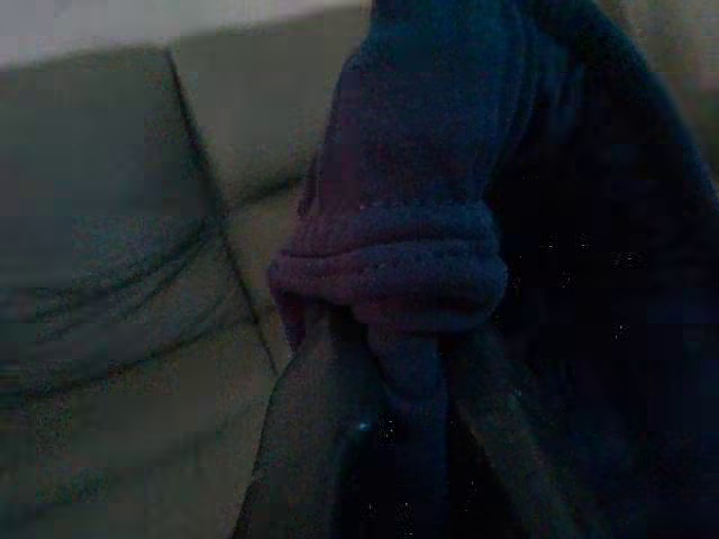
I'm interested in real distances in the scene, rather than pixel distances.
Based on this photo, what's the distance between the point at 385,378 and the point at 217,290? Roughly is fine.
Around 0.87 metres.

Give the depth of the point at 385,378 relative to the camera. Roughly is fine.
Around 0.06 metres.

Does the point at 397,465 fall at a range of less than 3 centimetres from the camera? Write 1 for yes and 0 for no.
0

